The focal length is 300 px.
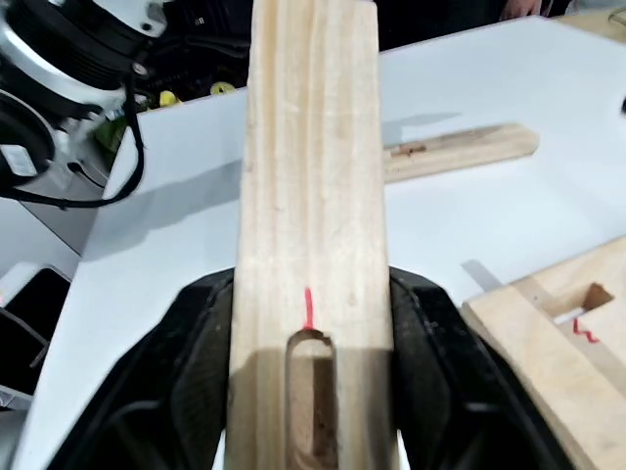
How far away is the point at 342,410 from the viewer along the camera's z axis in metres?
0.069

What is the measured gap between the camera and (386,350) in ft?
0.238

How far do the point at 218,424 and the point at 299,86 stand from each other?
9.9 centimetres

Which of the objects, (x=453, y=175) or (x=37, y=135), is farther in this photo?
(x=453, y=175)

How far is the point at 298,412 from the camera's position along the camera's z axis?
0.071 metres

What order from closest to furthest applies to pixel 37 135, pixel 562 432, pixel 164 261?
pixel 562 432 < pixel 37 135 < pixel 164 261

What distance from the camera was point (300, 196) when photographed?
87mm

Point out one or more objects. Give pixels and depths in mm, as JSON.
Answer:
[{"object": "leg", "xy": [313, 185], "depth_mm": 89}]

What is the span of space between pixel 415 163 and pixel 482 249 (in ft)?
0.313

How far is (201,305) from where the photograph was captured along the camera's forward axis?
6.7 centimetres

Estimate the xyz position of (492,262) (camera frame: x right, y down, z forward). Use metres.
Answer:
(0.125, 0.007, 0.206)

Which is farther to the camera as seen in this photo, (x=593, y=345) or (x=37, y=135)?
(x=37, y=135)

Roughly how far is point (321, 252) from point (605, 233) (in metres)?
0.242

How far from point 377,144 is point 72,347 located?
25.8 cm

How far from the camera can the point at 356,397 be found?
0.069 meters

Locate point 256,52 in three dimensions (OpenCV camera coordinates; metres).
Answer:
(-0.018, -0.067, 0.099)

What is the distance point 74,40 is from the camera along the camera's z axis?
160 mm

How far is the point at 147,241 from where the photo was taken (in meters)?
0.284
